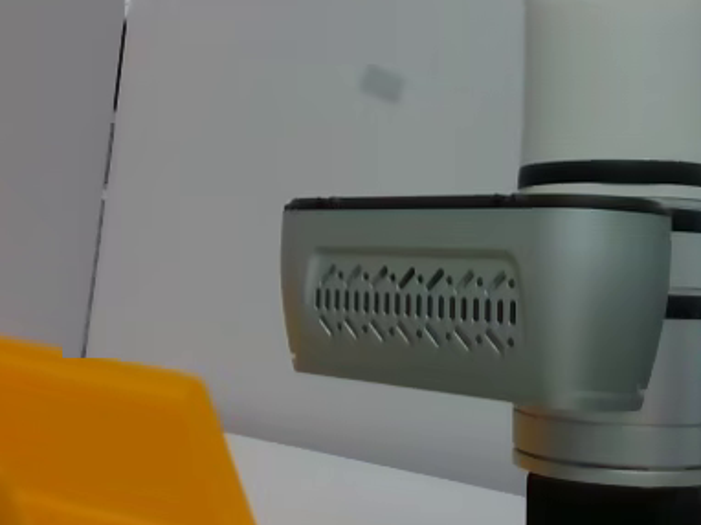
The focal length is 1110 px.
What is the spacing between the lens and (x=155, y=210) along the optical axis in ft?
2.768

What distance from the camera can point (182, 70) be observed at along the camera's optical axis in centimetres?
82.7

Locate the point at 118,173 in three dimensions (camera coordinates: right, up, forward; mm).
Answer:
(-174, 67, 848)

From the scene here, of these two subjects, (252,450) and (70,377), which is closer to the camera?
(70,377)

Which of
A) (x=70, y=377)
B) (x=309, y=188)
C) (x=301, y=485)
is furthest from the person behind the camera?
(x=309, y=188)

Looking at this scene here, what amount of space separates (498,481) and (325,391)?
0.458 feet

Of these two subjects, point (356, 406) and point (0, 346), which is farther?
point (356, 406)

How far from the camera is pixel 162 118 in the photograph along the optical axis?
0.834 meters

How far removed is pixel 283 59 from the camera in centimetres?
80.8

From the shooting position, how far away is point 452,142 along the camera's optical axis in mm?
788

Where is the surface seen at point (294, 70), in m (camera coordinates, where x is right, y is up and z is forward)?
(-0.041, 0.139, 0.808)

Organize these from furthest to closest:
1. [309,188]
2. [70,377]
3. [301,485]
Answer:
[309,188] → [301,485] → [70,377]

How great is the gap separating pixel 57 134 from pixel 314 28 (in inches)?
7.74

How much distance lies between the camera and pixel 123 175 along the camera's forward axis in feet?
2.778

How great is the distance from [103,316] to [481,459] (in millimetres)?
304

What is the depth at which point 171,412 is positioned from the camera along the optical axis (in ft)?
1.501

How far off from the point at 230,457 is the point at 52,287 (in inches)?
16.48

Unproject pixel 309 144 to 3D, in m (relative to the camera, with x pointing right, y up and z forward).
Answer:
(-0.030, 0.086, 0.811)

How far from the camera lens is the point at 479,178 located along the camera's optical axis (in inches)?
30.98

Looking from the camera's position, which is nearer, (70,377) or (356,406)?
(70,377)

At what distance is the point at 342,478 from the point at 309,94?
27.2 cm

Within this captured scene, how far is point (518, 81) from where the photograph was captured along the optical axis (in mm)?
777

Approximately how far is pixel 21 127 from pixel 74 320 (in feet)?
0.575
